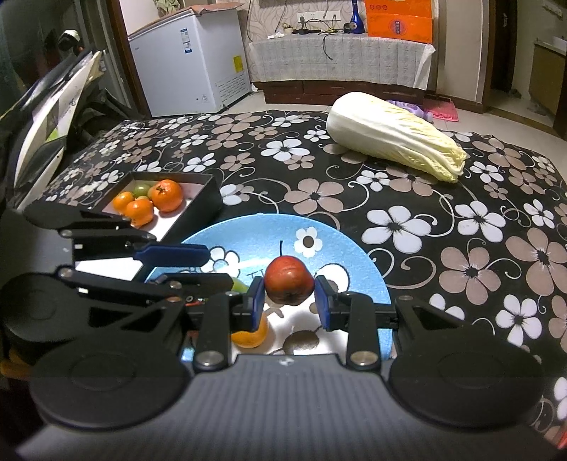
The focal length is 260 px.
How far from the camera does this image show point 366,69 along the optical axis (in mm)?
1397

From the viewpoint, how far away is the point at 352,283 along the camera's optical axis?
0.200 metres

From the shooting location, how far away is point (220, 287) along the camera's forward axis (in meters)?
0.168

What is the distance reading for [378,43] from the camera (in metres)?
1.235

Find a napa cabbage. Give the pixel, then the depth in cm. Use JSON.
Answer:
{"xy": [393, 142], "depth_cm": 30.8}

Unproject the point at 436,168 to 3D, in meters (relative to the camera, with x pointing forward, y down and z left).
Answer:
(0.287, -0.061, -0.185)

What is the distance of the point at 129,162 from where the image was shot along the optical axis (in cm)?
47.7

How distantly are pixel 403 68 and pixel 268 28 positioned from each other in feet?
3.875

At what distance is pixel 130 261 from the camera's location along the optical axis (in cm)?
26.7

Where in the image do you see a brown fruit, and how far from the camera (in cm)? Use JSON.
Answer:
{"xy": [288, 281], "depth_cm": 13.7}

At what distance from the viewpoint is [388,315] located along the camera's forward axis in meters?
0.084

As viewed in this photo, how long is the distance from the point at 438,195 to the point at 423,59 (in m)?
1.395

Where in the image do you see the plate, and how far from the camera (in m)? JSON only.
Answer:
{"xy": [248, 241], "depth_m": 0.248}

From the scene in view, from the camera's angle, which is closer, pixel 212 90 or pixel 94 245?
pixel 94 245

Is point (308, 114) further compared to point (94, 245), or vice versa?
point (308, 114)

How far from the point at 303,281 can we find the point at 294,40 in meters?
1.739

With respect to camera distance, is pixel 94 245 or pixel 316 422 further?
pixel 94 245

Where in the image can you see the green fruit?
[239, 285]

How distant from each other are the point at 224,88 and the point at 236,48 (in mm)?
384

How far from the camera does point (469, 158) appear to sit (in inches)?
13.16

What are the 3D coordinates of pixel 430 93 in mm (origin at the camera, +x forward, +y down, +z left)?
(1587, -920, -1059)
